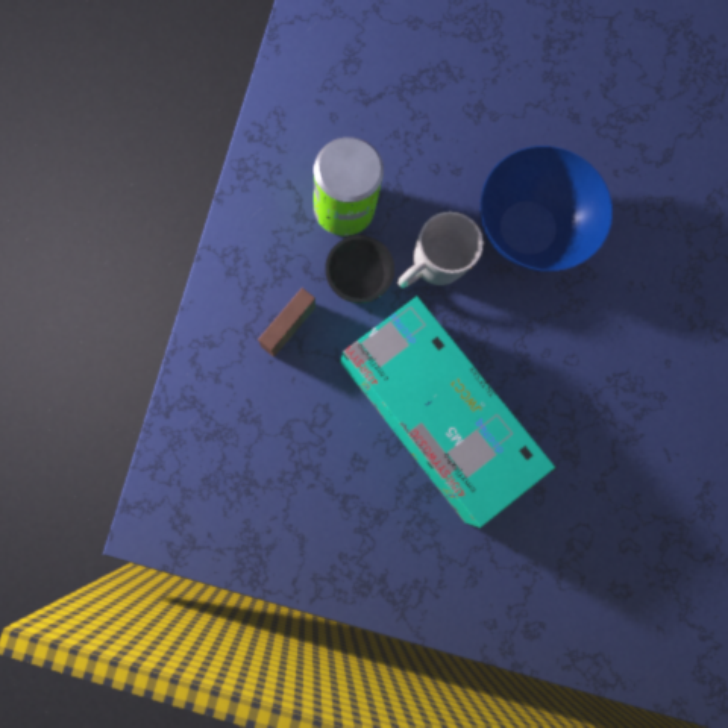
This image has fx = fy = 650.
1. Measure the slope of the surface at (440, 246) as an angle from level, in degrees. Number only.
1
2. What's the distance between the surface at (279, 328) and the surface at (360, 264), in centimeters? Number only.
14
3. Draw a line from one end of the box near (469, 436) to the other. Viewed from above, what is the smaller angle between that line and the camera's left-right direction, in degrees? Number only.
52
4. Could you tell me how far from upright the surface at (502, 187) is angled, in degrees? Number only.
36
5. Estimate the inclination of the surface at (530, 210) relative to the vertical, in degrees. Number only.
89
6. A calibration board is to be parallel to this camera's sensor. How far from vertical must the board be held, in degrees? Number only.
80
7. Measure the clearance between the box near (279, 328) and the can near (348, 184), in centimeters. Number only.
9
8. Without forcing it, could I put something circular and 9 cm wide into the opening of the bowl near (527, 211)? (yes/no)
yes
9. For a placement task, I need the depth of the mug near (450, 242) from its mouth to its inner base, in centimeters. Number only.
6
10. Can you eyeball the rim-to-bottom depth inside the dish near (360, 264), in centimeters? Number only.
2
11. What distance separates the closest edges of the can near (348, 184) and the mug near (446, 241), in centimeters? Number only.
6
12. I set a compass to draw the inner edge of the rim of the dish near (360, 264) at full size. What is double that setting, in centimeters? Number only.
7
